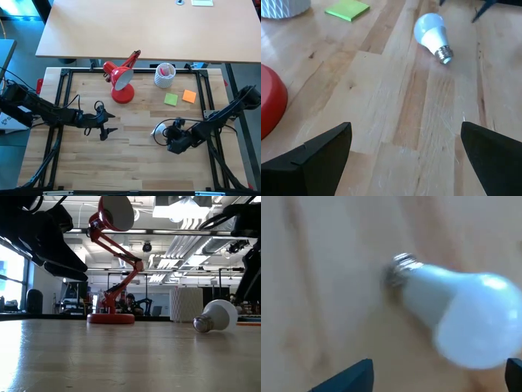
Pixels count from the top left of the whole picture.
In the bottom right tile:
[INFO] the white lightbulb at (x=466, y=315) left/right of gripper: right
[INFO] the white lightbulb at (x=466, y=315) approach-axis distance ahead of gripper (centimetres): 2.6
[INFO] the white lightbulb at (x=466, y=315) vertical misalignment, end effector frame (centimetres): up 1.7
